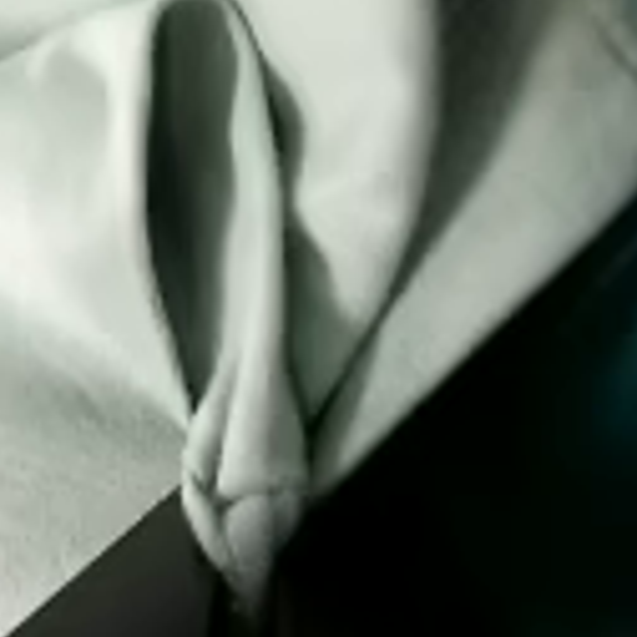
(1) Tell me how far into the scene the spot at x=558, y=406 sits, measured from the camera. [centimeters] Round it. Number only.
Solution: 16
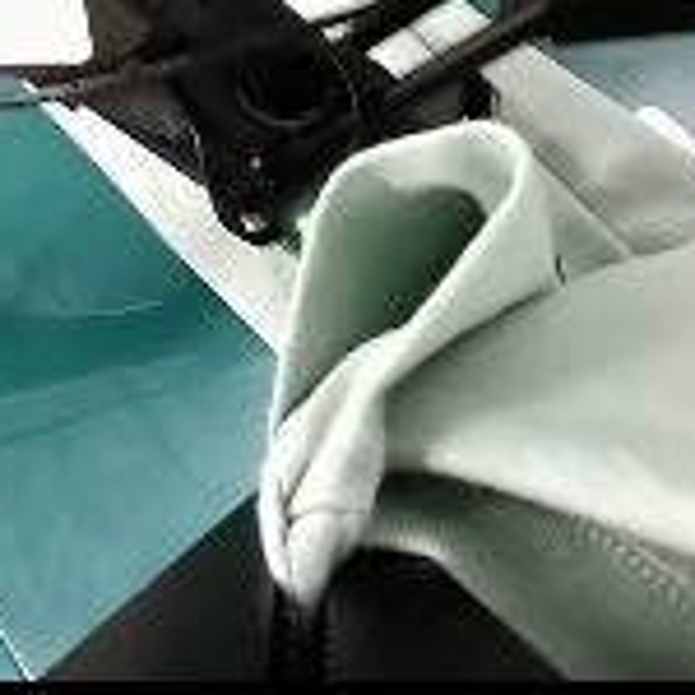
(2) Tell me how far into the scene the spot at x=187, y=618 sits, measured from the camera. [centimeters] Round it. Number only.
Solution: 11
